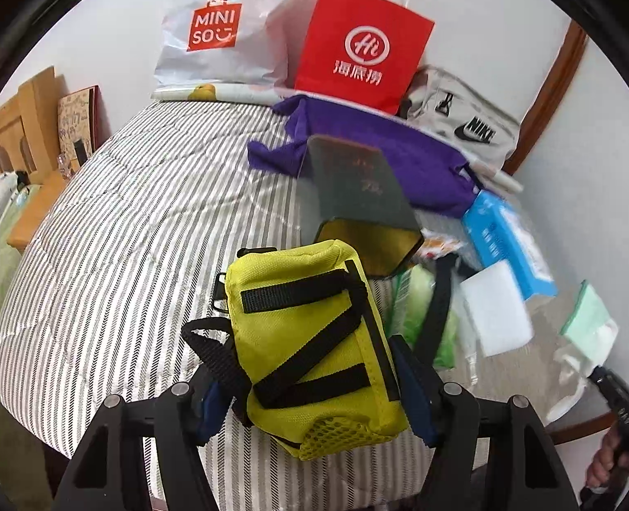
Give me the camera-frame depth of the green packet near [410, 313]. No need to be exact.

Somewhere near 16cm.

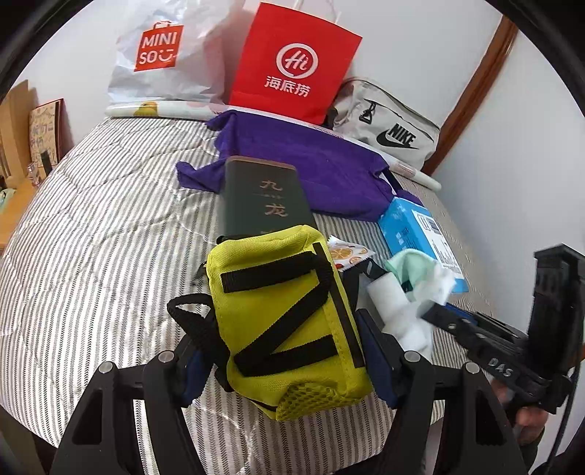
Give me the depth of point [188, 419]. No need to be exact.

Somewhere near 12cm.

